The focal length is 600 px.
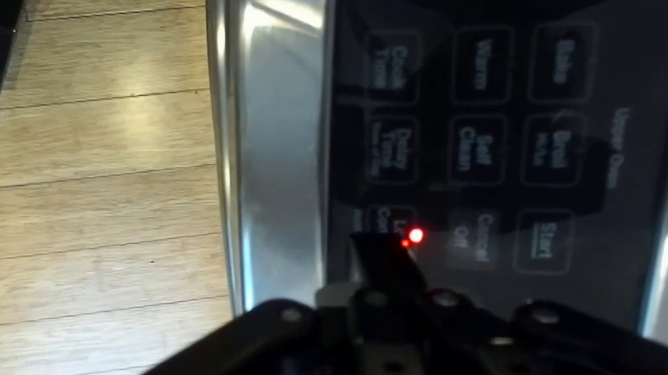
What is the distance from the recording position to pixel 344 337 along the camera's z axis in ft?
0.401

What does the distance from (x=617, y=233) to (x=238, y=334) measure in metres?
0.113

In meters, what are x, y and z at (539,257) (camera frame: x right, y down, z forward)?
(0.057, 0.020, 0.177)

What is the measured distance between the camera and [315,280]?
0.600 ft

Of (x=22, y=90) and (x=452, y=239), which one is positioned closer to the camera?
(x=452, y=239)

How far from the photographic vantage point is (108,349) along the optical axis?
3.873 feet

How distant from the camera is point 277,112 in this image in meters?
0.166

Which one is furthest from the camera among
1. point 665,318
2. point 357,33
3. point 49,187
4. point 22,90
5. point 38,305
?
point 38,305

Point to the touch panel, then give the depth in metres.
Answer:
(604, 255), 0.174 metres

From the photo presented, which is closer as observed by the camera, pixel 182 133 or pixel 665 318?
pixel 665 318

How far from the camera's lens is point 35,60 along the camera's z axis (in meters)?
0.961

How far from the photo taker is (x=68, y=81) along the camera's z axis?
984 mm

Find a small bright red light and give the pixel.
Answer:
(415, 235)

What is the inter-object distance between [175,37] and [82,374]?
2.348 feet

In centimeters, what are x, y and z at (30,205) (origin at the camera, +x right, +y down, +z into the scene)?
(-55.3, 3.3, 104.2)

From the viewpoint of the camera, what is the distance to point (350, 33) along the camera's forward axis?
158mm

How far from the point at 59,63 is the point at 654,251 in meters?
0.994

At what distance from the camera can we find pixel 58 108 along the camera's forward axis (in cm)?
99.5
